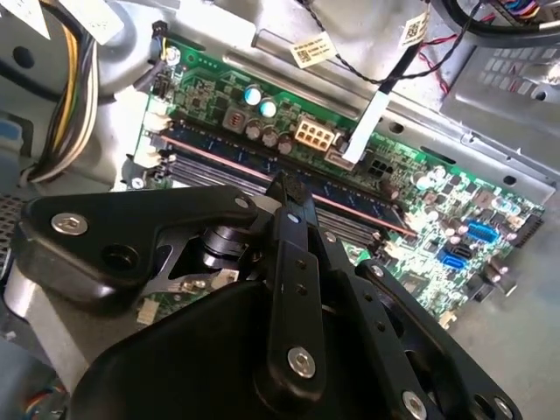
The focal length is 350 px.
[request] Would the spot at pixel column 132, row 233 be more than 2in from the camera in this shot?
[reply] yes
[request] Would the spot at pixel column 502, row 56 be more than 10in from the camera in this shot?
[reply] no
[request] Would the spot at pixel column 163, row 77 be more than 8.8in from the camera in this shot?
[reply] no
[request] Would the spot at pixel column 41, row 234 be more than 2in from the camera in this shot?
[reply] yes
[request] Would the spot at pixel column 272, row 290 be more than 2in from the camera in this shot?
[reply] yes
